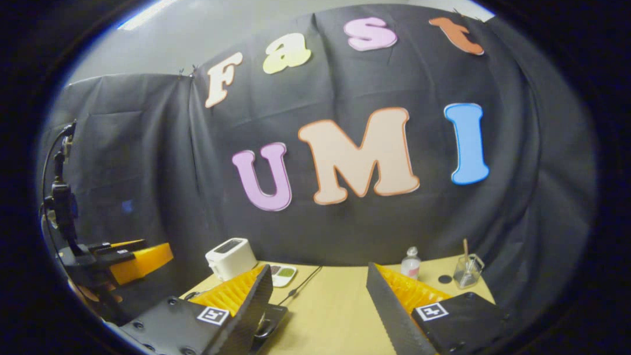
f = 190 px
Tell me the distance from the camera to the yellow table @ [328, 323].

Approximately 22.6 cm.

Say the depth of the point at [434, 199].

Approximately 44.1 cm.

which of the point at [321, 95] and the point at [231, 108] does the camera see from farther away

The point at [231, 108].

